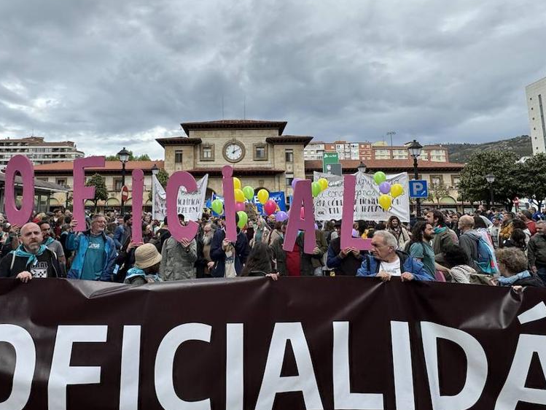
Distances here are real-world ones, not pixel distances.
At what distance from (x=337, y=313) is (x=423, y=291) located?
0.74 m

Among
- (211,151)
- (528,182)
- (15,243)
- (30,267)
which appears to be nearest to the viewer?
(30,267)

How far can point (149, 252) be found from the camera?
3.91m

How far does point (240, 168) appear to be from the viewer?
144 ft

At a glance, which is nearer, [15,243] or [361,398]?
[361,398]

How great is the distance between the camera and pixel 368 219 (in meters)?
9.08

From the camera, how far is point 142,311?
2.76 meters

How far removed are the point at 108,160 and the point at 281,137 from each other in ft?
113

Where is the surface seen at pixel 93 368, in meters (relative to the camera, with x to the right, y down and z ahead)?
(-1.40, 1.26, 2.62)

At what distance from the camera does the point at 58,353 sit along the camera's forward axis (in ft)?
8.51

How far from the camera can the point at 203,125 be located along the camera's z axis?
1736 inches

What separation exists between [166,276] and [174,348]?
3.24m

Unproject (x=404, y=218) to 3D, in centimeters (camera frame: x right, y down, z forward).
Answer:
(348, 36, 967)

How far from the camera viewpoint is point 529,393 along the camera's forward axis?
2.89m

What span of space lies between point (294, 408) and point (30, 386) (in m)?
2.03

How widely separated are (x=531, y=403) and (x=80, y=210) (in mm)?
5526

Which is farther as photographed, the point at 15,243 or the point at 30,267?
the point at 15,243

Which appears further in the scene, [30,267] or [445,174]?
[445,174]

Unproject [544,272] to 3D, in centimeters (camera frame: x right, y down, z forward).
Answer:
(534, 133, 736)

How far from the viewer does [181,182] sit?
5.89 m

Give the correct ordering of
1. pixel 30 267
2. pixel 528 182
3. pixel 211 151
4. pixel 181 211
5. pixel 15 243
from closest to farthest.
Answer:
pixel 30 267 < pixel 15 243 < pixel 181 211 < pixel 528 182 < pixel 211 151

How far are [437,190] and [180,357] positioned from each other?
51.7 meters

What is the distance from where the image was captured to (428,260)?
16.0 ft
